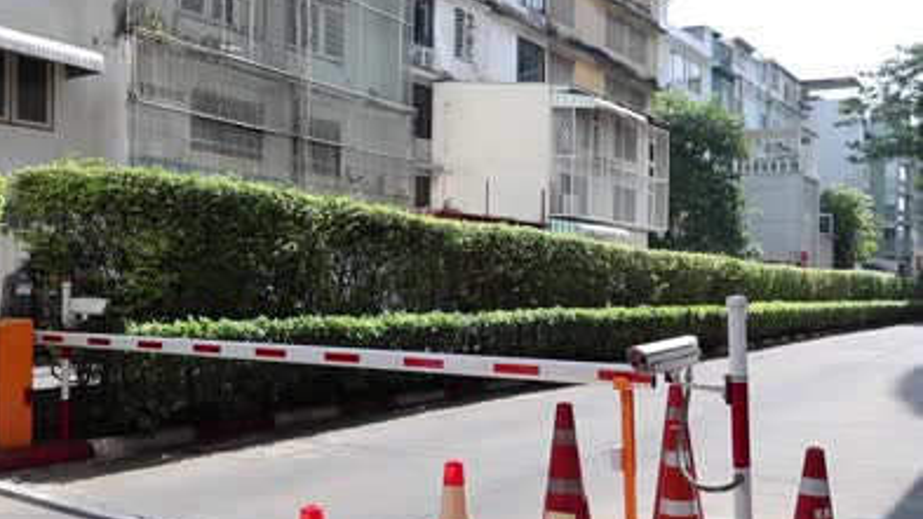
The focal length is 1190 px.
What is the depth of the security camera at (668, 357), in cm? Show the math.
Endpoints: (629, 363), (700, 348)
Physical span ≈ 34.0 cm
Apparent span = √((700 − 629)² + (363 − 348)²) = 73 px
Distance from the camera = focal length × physical span / apparent span = 1190 × 34.0 / 73 = 554.2 cm
